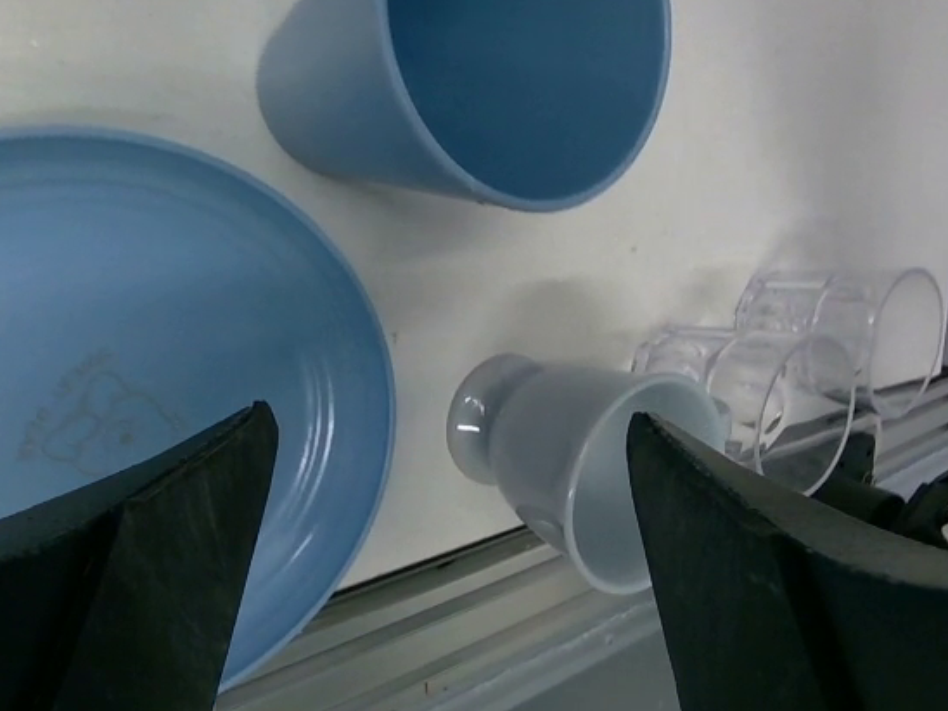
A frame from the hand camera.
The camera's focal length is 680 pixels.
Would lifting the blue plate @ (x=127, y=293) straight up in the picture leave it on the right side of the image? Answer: No.
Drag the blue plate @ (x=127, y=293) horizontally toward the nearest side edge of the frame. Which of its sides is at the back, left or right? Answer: Right.
